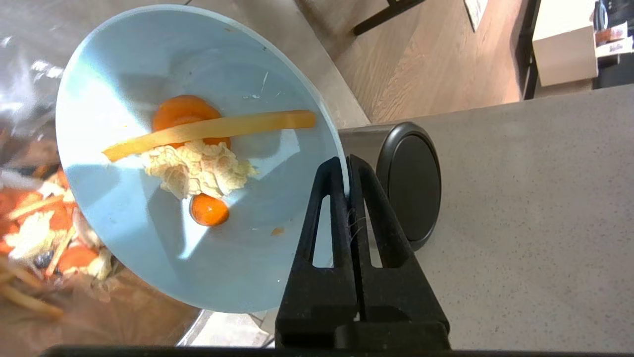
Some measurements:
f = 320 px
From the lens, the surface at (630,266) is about 40.9 cm away.
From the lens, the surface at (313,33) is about 93.3 cm away.
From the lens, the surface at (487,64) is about 229.1 cm away.
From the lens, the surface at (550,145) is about 60.0 cm away.
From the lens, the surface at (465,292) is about 49.7 cm away.
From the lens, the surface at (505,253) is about 50.4 cm away.
